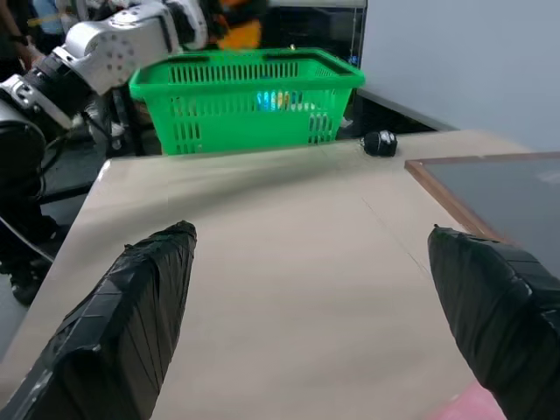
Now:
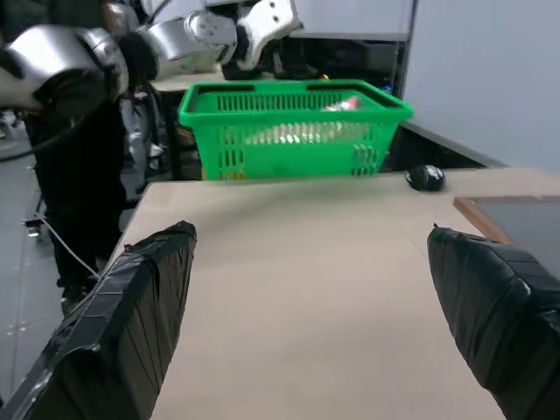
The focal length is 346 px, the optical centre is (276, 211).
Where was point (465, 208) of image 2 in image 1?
[415, 171]
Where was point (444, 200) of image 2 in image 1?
[396, 165]
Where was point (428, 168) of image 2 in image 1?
[381, 134]
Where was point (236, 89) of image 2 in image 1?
[191, 60]
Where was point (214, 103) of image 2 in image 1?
[168, 75]
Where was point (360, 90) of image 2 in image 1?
[317, 59]
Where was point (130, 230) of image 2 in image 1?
[87, 209]
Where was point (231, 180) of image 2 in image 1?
[189, 154]
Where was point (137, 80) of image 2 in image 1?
moved
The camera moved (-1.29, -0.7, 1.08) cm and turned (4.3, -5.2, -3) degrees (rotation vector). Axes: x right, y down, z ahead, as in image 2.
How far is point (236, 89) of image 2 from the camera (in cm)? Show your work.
Match in image 1: (191, 60)
Lens distortion: small
Corrected for the turn = (191, 60) rotated by (-4.3, 5.2, 3) degrees = (233, 89)
Parallax in x = 233 - 236 = -3 px, too small to triangulate
Depth by eye: about 77.8 cm
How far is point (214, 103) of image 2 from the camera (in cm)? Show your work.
Match in image 1: (168, 75)
Lens distortion: small
Corrected for the turn = (168, 75) rotated by (-4.3, 5.2, 3) degrees = (210, 102)
Parallax in x = 210 - 214 = -4 px, too small to triangulate
Depth by eye: about 78.3 cm
